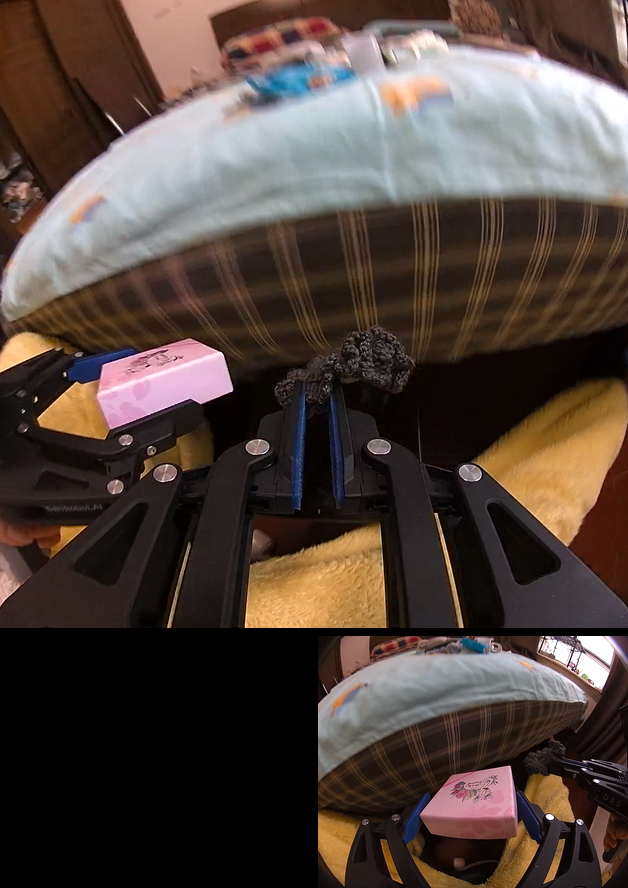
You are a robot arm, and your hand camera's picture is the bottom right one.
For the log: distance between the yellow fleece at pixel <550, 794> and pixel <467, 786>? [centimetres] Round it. Around 35 centimetres.
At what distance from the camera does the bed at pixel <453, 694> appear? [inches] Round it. Depth: 4 inches.
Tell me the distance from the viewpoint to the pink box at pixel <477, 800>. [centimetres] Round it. Roughly 8 centimetres from the viewpoint.
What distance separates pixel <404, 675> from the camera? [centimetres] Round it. Maybe 8 centimetres.
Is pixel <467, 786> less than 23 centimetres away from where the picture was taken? Yes
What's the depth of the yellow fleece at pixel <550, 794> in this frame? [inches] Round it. About 13 inches from the camera.
